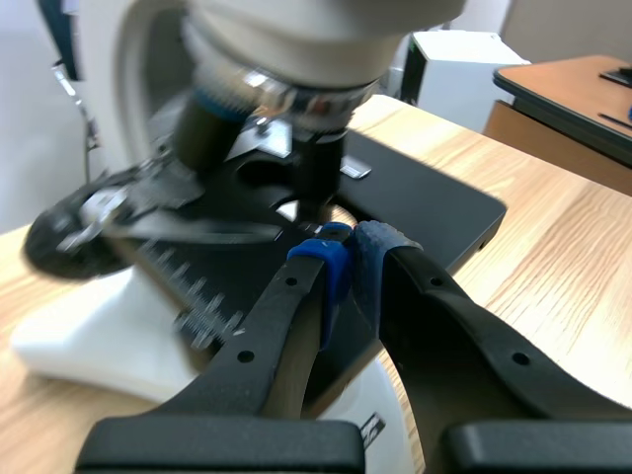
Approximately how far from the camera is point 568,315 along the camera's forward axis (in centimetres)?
37.2

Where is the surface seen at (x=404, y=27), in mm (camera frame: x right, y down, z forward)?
(20, -52, 92)

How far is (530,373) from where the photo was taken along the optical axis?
6.4 cm

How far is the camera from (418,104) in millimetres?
1796

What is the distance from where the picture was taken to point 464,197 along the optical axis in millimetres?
178

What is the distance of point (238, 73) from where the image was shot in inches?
4.33

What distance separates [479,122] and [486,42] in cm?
40.7

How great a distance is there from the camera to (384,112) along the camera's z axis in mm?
686

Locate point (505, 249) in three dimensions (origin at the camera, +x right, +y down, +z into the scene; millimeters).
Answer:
(211, 6, 439)

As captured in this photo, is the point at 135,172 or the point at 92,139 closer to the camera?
the point at 135,172

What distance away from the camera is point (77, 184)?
1395 millimetres

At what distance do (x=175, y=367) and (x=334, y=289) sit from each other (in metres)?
0.178

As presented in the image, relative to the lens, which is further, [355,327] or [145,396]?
[145,396]

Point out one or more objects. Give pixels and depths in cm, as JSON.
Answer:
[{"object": "stage", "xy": [434, 207], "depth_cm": 17.1}, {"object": "objective lenses", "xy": [222, 122], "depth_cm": 13.3}]

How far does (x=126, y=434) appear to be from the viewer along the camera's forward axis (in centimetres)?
4.6

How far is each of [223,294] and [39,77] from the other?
144.7cm

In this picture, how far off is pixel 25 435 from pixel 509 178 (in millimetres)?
597
